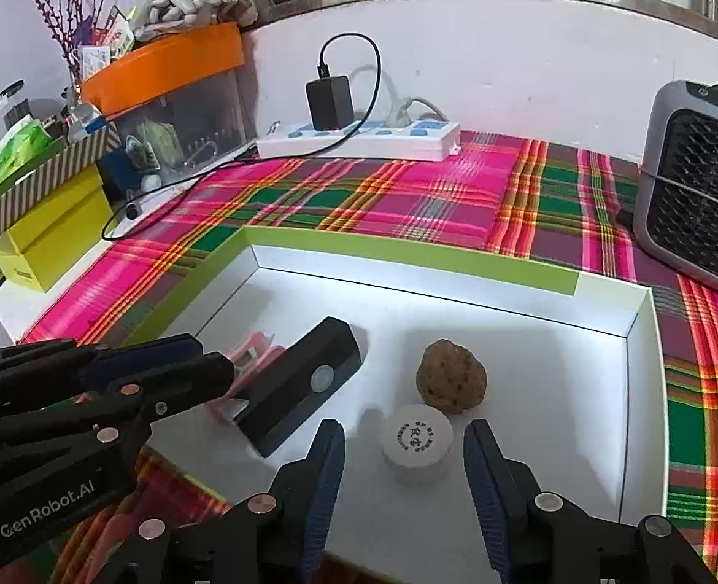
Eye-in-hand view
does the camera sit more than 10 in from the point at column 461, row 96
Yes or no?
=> Yes.
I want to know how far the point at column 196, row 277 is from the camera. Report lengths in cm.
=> That's 21.3 cm.
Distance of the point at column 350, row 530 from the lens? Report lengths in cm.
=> Somewhere near 12.1 cm.
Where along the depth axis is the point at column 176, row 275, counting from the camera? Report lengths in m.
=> The point at column 176, row 275 sits about 0.287 m away.
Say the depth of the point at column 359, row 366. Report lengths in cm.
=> 17.9 cm.
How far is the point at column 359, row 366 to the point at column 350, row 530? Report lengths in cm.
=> roughly 7.9 cm
